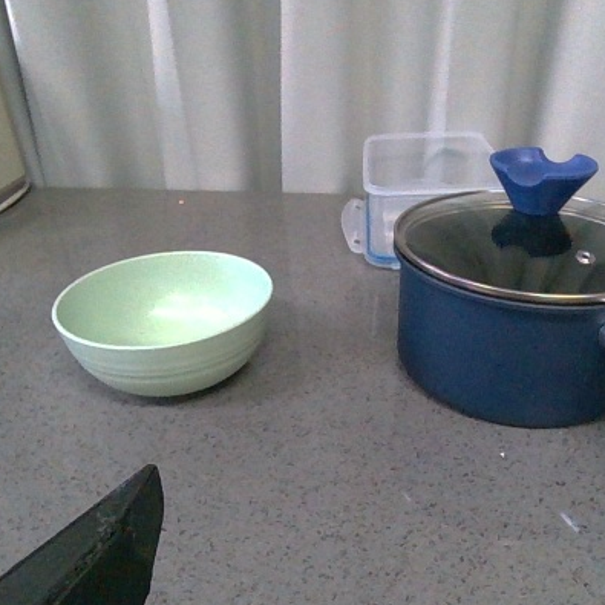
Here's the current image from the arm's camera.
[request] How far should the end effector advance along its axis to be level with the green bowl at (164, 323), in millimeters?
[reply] 303 mm
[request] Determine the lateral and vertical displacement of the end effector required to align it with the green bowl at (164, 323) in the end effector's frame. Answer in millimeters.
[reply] Left: 141 mm, down: 132 mm
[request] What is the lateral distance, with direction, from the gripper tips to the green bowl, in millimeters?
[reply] Left: 141 mm
